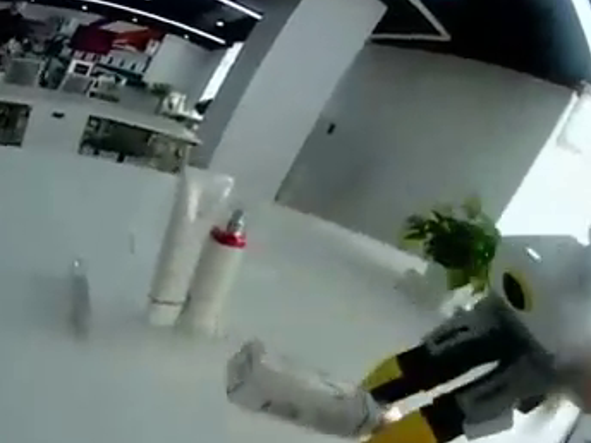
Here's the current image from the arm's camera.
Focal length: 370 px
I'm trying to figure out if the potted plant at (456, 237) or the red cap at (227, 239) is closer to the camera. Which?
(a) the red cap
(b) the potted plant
a
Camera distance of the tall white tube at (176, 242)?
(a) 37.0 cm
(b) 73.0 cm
a
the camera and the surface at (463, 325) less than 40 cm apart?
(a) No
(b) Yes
b
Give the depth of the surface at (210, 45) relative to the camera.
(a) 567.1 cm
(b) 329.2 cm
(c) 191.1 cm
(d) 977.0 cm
a
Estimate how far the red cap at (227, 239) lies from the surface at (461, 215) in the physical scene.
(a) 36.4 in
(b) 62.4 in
a
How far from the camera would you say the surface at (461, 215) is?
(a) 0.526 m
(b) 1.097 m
b
